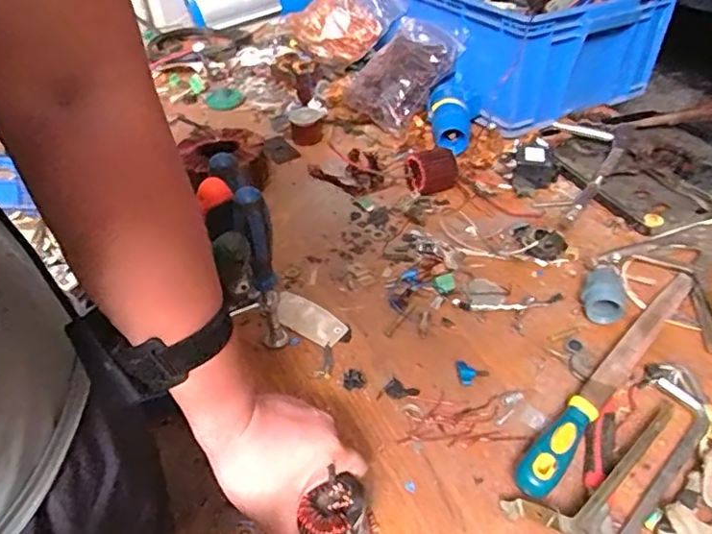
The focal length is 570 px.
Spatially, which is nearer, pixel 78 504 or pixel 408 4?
pixel 78 504

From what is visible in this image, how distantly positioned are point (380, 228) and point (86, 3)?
0.52m

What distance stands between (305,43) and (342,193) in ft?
1.17

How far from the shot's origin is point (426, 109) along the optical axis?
924mm

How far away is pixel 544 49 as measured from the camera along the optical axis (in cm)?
84.5

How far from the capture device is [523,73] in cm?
86.9

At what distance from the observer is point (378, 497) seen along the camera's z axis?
46.9 cm

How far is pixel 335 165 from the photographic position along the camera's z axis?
871 mm

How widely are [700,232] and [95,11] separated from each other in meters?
0.71

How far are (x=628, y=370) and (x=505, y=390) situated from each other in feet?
0.39

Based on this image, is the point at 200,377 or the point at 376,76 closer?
the point at 200,377

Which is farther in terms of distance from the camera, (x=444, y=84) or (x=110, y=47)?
(x=444, y=84)

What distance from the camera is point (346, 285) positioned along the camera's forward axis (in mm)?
665

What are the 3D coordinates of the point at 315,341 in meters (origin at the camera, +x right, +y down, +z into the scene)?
(-0.043, 0.079, 0.601)

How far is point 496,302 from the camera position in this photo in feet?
2.08

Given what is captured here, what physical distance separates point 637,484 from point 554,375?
120 mm

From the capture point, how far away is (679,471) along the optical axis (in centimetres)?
47.4

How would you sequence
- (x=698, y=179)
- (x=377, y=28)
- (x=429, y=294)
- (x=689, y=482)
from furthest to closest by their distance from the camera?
(x=377, y=28), (x=698, y=179), (x=429, y=294), (x=689, y=482)

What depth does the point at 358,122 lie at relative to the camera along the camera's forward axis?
941mm

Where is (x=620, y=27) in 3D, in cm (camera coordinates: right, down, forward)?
(40.3, -36.6, 86.2)

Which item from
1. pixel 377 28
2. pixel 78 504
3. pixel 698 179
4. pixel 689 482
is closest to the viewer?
pixel 78 504

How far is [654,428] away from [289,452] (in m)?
0.32

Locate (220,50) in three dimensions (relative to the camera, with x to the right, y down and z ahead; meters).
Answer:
(-0.275, -0.440, 1.151)
